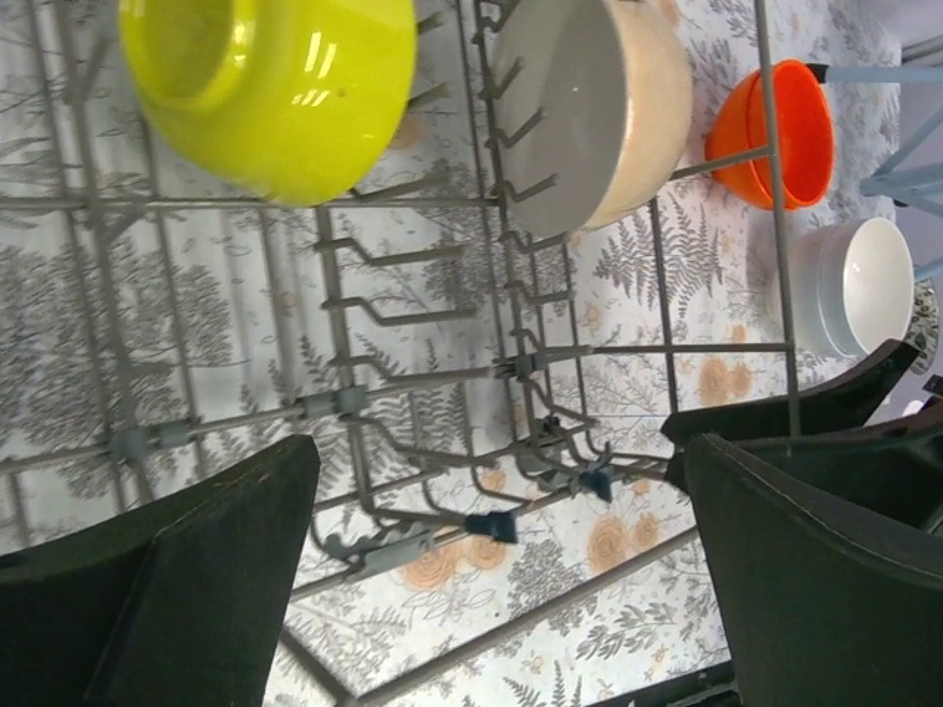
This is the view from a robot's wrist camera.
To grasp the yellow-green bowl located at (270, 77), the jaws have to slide left.
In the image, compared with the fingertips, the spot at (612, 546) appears lower.
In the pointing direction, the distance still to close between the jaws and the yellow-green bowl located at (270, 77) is 108 mm.
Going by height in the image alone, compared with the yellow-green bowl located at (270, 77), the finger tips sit lower.
